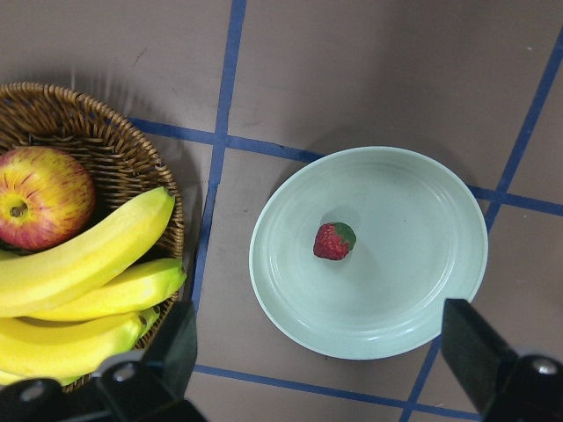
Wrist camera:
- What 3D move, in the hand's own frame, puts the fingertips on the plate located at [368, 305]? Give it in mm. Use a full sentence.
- Move the gripper 57 mm to the right, 92 mm down and 203 mm forward.
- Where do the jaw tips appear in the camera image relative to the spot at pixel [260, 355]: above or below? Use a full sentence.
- The jaw tips appear above the spot at pixel [260, 355] in the camera image.
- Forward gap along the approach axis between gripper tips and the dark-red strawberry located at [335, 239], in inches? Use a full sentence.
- Projected onto the approach axis, the distance from the fingertips to the dark-red strawberry located at [335, 239] comes to 6.6 in.
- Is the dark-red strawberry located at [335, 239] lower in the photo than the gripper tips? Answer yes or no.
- No.
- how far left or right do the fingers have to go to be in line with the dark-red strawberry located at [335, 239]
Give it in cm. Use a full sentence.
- With respect to the gripper tips, the lateral displacement of the dark-red strawberry located at [335, 239] is 2.2 cm to the right.
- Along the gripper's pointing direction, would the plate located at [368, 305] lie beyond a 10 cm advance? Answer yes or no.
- Yes.
